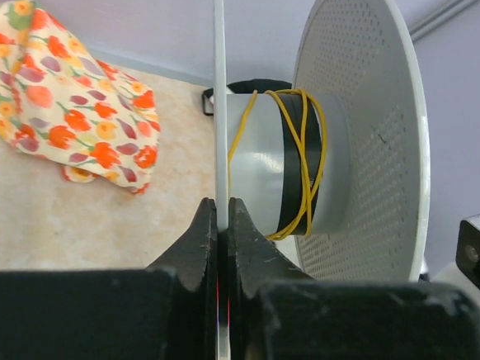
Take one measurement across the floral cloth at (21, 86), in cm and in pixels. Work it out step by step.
Physical span ≈ 17.8 cm
Opposite edges: (3, 138), (48, 13)
Apparent span = sqrt((48 - 3)^2 + (138 - 13)^2) = 133 px
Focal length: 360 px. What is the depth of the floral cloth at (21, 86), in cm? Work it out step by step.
Distance from the camera = focal length * physical span / apparent span = 360 * 17.8 / 133 = 48.2 cm
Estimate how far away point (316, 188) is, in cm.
17.6
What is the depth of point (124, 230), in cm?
52.8
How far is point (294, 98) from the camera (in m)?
0.193
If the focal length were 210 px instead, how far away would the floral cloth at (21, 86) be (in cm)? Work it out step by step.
Distance from the camera = focal length * physical span / apparent span = 210 * 17.8 / 133 = 28.1 cm
